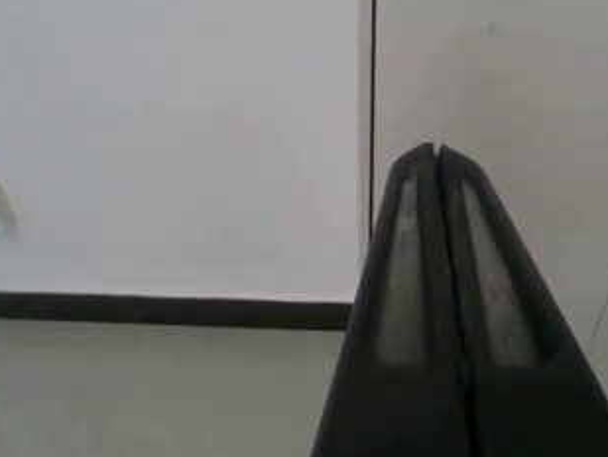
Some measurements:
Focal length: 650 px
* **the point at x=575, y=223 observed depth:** 50 cm.
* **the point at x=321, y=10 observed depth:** 66 cm.
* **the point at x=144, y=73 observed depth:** 74 cm.
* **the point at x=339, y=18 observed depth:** 66 cm.
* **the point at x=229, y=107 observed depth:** 76 cm.
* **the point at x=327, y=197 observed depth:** 84 cm.
